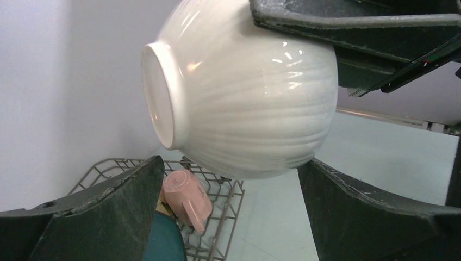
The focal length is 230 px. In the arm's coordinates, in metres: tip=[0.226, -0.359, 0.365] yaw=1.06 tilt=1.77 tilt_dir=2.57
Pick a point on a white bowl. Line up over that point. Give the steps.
White bowl: at (241, 80)
Where the gripper would land: (228, 158)
Error right in the picture: about 0.023 m
Error up in the picture: about -0.023 m (as if seen from straight overhead; perspective puts the point's pixel above the landing spot)
Picture right, in the arm's axes = (cos(yaw), sin(yaw)) = (cos(1.06), sin(1.06)) = (0.489, 0.872)
Picture up, in the arm's axes = (-sin(yaw), cos(yaw)) = (-0.872, 0.489)
Move = error right * picture right + error up * picture up = 0.023 * (0.489, 0.872) + (-0.023) * (-0.872, 0.489) = (0.031, 0.009) m
New position = tip + move = (0.226, -0.359) + (0.031, 0.009) = (0.257, -0.350) m
Length of the move = sqrt(0.031^2 + 0.009^2) = 0.032 m
Lined up to begin with (within 0.02 m)? 0.032 >= 0.02, so no
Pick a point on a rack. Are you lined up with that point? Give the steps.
Rack: at (209, 244)
Where the gripper would land: (228, 158)
Error right in the picture: about -0.143 m
Error up in the picture: about 0.122 m (as if seen from straight overhead; perspective puts the point's pixel below the landing spot)
Picture right, in the arm's axes = (cos(yaw), sin(yaw)) = (cos(1.06), sin(1.06)) = (0.489, 0.872)
Picture up, in the arm's axes = (-sin(yaw), cos(yaw)) = (-0.872, 0.489)
Move = error right * picture right + error up * picture up = -0.143 * (0.489, 0.872) + 0.122 * (-0.872, 0.489) = (-0.176, -0.065) m
New position = tip + move = (0.226, -0.359) + (-0.176, -0.065) = (0.050, -0.424) m
Length of the move = sqrt((-0.176)^2 + (-0.065)^2) = 0.188 m
Lined up (within 0.02 m)? 0.188 >= 0.02, so no
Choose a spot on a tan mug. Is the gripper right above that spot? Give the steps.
Tan mug: at (187, 200)
Where the gripper would land: (228, 158)
Error right in the picture: about -0.158 m
Error up in the picture: about 0.168 m (as if seen from straight overhead; perspective puts the point's pixel below the landing spot)
Picture right, in the arm's axes = (cos(yaw), sin(yaw)) = (cos(1.06), sin(1.06)) = (0.489, 0.872)
Picture up, in the arm's axes = (-sin(yaw), cos(yaw)) = (-0.872, 0.489)
Move = error right * picture right + error up * picture up = -0.158 * (0.489, 0.872) + 0.168 * (-0.872, 0.489) = (-0.224, -0.056) m
New position = tip + move = (0.226, -0.359) + (-0.224, -0.056) = (0.002, -0.415) m
Length of the move = sqrt((-0.224)^2 + (-0.056)^2) = 0.231 m
Lined up (within 0.02 m)? 0.231 >= 0.02, so no
